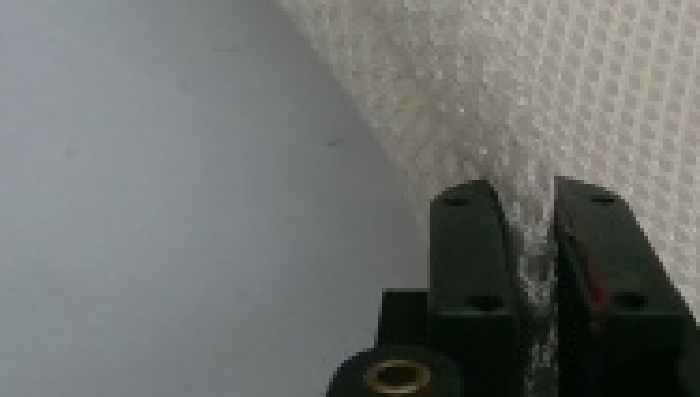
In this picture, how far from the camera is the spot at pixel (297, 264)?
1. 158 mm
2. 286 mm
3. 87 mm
1
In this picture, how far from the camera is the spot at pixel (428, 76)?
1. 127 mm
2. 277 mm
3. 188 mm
1
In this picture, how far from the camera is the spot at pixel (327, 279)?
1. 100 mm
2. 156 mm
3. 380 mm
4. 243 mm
2
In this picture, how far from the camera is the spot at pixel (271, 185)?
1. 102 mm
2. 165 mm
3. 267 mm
2
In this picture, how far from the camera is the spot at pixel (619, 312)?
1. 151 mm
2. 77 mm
2
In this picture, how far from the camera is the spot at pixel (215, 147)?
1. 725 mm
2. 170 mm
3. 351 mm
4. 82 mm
2
